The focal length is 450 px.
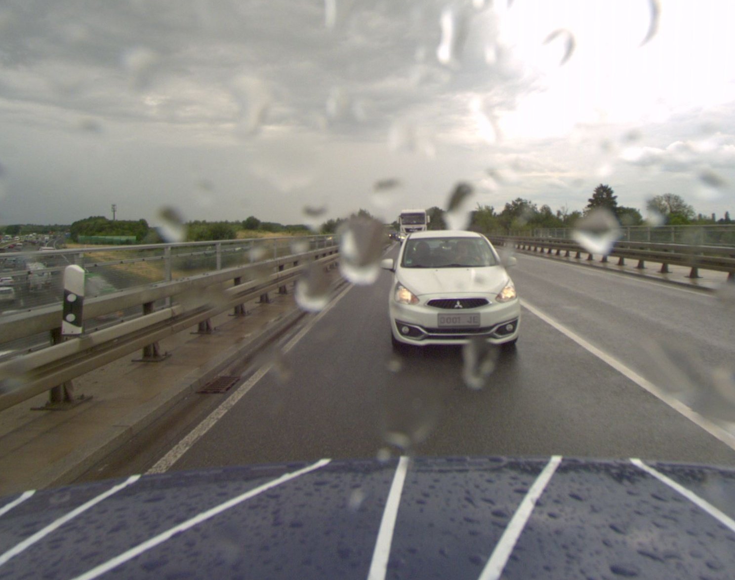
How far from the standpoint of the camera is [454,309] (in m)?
5.49

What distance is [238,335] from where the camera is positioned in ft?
23.7

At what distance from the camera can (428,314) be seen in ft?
17.0

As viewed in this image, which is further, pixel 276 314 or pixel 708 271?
pixel 708 271

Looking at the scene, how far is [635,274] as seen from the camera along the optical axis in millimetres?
12740

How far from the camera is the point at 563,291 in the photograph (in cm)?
1065

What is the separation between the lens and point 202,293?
654cm

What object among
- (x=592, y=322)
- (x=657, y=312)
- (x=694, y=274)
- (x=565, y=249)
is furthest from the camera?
(x=565, y=249)

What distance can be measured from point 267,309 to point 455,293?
15.6ft

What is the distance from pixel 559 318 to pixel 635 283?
5.30 m

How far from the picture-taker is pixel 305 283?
13.2 m

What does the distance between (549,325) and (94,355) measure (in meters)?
6.20

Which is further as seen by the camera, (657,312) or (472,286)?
(657,312)

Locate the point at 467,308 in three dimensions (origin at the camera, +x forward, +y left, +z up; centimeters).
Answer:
(544, -123, -21)

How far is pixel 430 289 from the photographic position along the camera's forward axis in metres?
5.77

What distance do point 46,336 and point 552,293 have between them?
9.52m

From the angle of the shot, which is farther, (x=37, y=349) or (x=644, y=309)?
(x=644, y=309)

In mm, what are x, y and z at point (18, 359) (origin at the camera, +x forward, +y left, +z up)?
(3654, 2554, -487)

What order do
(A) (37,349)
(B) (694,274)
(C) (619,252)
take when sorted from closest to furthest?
1. (A) (37,349)
2. (B) (694,274)
3. (C) (619,252)

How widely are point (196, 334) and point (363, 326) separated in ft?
9.45

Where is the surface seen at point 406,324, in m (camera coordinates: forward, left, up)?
(5.59, -0.50, -0.41)

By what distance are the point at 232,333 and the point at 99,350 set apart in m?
3.18

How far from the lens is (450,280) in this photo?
592 centimetres
